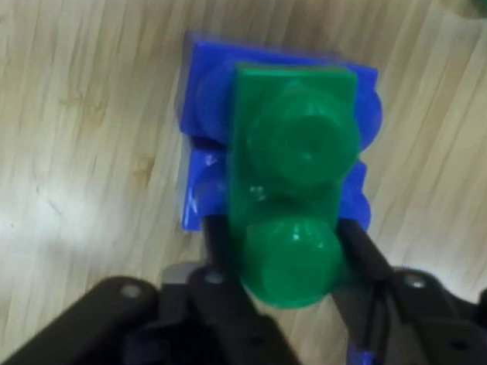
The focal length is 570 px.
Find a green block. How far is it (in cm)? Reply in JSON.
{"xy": [296, 184], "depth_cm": 14.4}
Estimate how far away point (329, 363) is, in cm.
27.6
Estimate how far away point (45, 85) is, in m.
0.223
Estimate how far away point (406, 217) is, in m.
0.251
